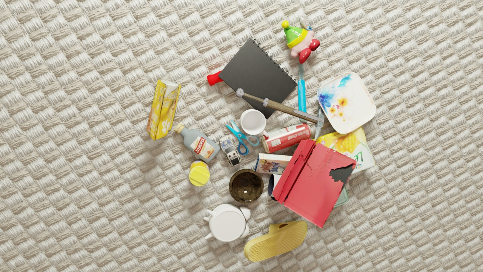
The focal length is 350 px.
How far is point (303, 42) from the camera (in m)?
1.087
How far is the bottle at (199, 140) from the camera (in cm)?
117.3
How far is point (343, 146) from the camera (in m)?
1.186
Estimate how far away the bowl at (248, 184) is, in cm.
121.6
